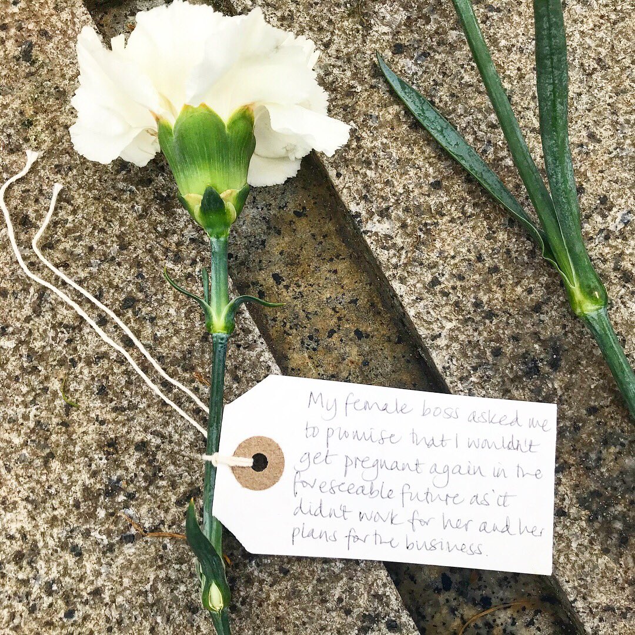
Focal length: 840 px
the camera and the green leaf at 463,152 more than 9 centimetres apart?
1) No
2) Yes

2) Yes

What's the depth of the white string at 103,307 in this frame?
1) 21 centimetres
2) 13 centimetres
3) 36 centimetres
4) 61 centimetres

1) 21 centimetres

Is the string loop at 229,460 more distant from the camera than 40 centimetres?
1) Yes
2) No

2) No

